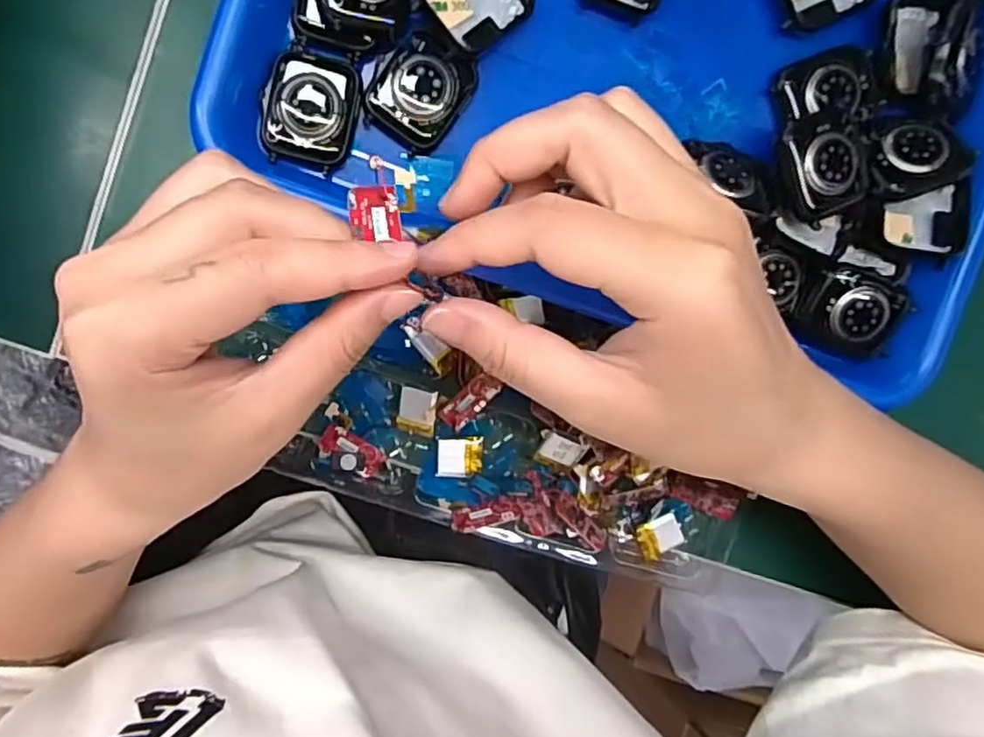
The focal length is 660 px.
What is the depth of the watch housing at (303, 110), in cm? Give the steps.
Endpoints: (310, 53), (310, 165)
Physical size: about 4.5 cm
Size in the image = 165 - 53 = 112 px
Depth = focal length * physical size / size in the image = 660 * 4.5 / 112 = 26.5 cm
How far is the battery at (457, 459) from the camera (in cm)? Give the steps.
Endpoints: (436, 457), (482, 457)
Physical size: about 2.1 cm
Size in the image = 482 - 436 = 46 px
Depth = focal length * physical size / size in the image = 660 * 2.1 / 46 = 30.1 cm
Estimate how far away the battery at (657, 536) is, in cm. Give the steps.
Endpoints: (638, 547), (681, 528)
Physical size: about 2.3 cm
Size in the image = sqrt((681 - 638)^2 + (547 - 528)^2) = 47 px
Depth = focal length * physical size / size in the image = 660 * 2.3 / 47 = 32.3 cm
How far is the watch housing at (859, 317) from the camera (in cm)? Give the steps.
Endpoints: (811, 291), (893, 332)
Physical size: about 4.1 cm
Size in the image = sqrt((893 - 811)^2 + (332 - 291)^2) = 92 px
Depth = focal length * physical size / size in the image = 660 * 4.1 / 92 = 29.4 cm
